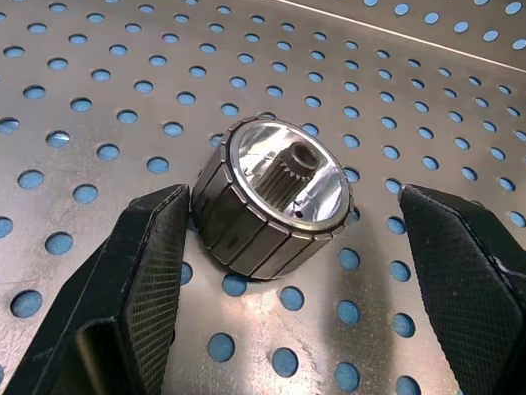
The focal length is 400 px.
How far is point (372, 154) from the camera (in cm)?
14.2
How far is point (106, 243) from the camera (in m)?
0.072
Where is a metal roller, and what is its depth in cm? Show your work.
Position in the image: (274, 197)
Edges: (212, 253), (321, 144)
Apparent span = √((321 - 212)² + (253 - 144)²) = 154 px
Physical span ≈ 3.9 cm
Distance from the camera = focal length · physical span / apparent span = 400 · 3.9 / 154 = 10.1 cm
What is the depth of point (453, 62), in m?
0.193
